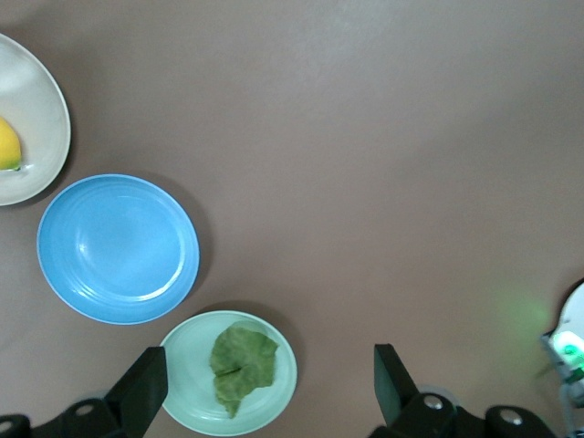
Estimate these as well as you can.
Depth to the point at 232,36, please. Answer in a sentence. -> Along the camera's viewing axis, the point at 232,36 is 0.416 meters out.
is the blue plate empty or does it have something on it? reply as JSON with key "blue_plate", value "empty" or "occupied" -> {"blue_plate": "empty"}
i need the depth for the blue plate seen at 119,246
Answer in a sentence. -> Relative to the camera, the blue plate seen at 119,246 sits at a depth of 0.455 meters.
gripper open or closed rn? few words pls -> Open, jaws apart
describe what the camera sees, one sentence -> Two black gripper fingers are over a plain brownish-grey surface with a white plate holding a yellow lemon-like item, a blue plate, a mint green plate with a green leaf on it, and a partly visible white device with a green light at the right.
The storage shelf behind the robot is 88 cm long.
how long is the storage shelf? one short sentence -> The storage shelf is 88 cm long.
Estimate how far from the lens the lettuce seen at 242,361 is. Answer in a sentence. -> From the look of it, the lettuce seen at 242,361 is 0.494 meters from the camera.
